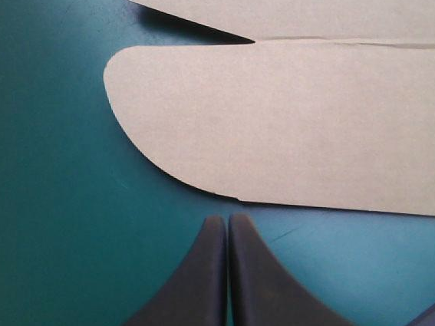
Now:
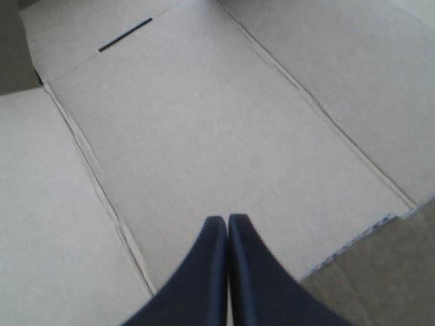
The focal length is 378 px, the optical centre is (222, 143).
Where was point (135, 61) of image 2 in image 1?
out of view
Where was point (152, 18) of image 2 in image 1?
out of view
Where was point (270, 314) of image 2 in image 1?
on the gripper
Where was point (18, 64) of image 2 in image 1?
out of view
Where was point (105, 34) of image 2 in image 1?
out of view
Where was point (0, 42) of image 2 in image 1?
out of view
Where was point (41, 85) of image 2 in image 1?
out of view
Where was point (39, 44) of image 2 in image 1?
out of view
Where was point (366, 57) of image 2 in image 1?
out of view
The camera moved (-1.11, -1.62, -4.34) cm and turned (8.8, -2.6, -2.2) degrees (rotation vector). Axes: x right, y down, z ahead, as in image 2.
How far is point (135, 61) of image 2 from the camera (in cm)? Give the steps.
Same point in image 1: out of view, so can't triangulate
Depth ≈ 34.6 cm
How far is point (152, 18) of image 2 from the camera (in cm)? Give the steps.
Same point in image 1: out of view, so can't triangulate
Depth ≈ 36.6 cm
